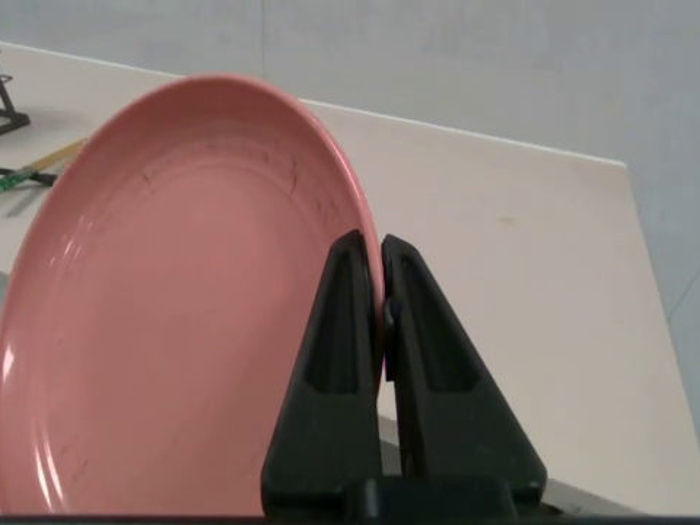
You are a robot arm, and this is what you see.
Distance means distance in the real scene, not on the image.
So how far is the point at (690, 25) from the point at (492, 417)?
Roughly 72.8 cm in a straight line.
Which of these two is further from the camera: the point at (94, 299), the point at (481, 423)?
Probably the point at (94, 299).
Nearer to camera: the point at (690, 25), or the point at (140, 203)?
The point at (140, 203) is the nearer one.
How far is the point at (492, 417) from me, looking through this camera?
Depth: 7.4 cm.
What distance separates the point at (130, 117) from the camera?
I'd say 15.7 cm.
